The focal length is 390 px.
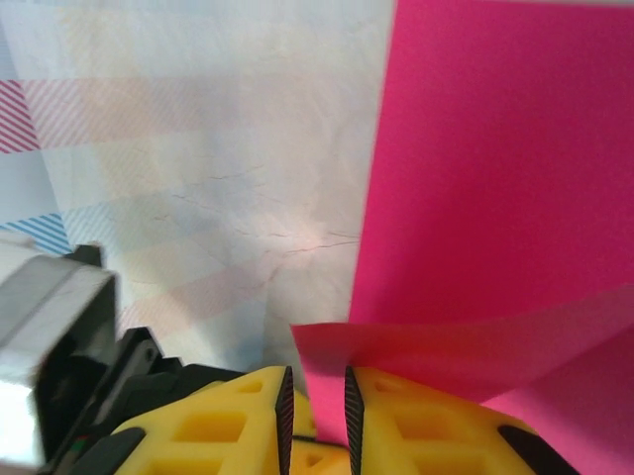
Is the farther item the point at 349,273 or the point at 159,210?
the point at 159,210

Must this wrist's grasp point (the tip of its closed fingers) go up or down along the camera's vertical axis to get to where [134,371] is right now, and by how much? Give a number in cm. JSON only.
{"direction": "down", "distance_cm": 2.2}

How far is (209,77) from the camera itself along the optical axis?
15.0cm

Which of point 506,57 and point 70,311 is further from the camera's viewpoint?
point 70,311

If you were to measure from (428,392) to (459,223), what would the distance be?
3.7 cm

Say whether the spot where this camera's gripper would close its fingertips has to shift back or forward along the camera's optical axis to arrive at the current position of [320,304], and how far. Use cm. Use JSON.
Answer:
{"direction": "forward", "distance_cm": 4.6}

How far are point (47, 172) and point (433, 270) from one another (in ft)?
1.903

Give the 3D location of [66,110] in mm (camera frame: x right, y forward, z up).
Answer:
(-207, 325, 109)

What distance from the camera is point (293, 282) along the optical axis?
14.7 cm

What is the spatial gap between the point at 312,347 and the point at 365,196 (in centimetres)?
4.3

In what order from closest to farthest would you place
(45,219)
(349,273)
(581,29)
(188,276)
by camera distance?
(581,29) < (349,273) < (188,276) < (45,219)

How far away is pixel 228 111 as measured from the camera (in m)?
0.147

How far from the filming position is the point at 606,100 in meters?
0.063

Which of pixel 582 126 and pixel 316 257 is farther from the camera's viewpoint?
pixel 316 257

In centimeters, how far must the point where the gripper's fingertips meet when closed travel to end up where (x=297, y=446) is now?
5.8

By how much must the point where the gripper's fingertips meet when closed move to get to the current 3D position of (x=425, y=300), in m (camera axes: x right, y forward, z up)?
(0.028, 0.009, 0.019)

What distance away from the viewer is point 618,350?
7.2 centimetres

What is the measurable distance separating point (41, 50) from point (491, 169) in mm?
400

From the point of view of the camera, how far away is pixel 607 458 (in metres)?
0.079

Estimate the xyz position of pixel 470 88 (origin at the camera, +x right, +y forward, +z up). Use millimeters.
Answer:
(32, 78, 31)

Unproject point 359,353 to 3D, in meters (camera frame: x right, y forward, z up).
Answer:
(0.011, 0.092, -0.027)

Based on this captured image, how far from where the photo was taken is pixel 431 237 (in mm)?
94

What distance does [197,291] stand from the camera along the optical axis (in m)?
0.222

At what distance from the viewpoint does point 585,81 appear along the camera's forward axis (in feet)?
0.210

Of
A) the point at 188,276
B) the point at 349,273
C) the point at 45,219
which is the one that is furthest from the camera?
the point at 45,219

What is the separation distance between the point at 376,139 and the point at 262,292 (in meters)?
0.092

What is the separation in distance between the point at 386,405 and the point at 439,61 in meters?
0.070
